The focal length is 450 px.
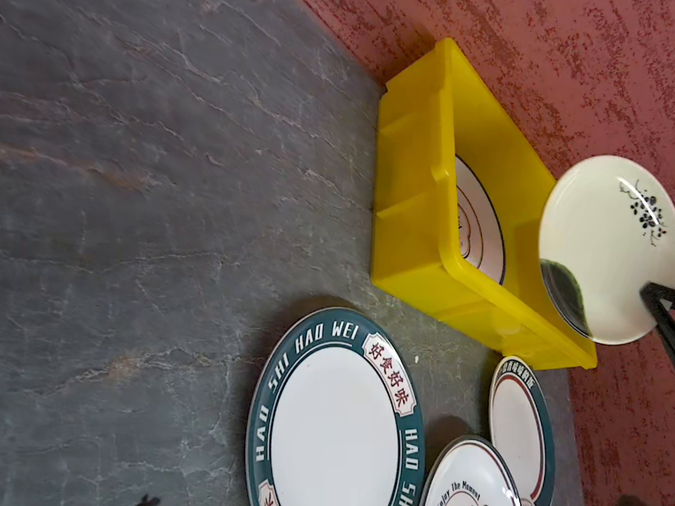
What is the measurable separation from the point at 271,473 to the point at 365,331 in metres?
0.13

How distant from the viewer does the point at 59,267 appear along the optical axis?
0.25m

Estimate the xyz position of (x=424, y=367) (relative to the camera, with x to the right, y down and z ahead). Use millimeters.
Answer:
(90, 109, 451)

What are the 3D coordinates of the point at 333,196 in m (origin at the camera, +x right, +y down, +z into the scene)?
(-0.001, -0.047, 0.416)

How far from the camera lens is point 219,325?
0.30 metres

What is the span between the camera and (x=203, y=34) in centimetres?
35.6

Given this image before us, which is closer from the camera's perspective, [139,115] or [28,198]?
[28,198]

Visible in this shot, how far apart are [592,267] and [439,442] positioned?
0.701 ft

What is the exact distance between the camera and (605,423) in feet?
2.46

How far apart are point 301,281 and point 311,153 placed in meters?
0.12

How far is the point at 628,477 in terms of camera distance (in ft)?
2.29

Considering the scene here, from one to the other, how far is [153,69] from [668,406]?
0.84m

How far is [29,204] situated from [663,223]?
1.533ft

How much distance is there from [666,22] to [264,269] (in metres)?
0.47

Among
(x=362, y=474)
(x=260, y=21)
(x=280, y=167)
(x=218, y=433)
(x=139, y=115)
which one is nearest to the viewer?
(x=218, y=433)

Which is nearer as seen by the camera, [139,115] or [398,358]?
[139,115]

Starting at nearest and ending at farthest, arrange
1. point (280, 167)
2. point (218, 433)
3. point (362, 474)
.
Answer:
point (218, 433)
point (362, 474)
point (280, 167)

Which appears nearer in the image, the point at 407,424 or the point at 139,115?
the point at 139,115

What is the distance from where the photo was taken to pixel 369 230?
44.4cm

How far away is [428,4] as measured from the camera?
471mm

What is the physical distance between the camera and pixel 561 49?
49.0 cm

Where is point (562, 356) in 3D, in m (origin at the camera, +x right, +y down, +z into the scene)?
(0.283, 0.121, 0.539)

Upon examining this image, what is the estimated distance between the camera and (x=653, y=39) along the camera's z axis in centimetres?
46.4
